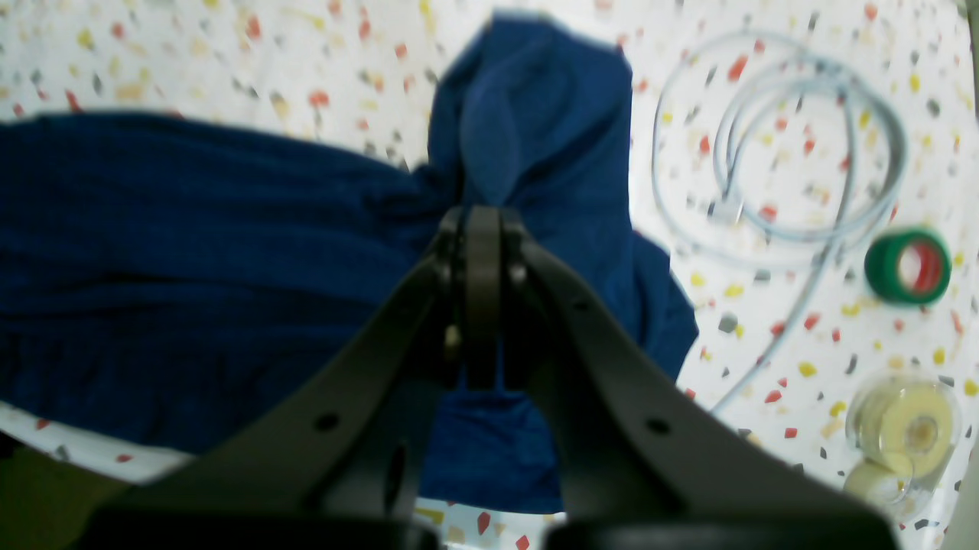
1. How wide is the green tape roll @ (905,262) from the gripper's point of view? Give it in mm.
~55 millimeters
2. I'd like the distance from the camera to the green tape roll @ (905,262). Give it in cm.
~28.3 centimeters
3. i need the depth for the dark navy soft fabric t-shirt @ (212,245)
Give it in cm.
~26.6 centimeters
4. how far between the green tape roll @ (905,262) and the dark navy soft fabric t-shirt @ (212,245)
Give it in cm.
~46.2 centimeters
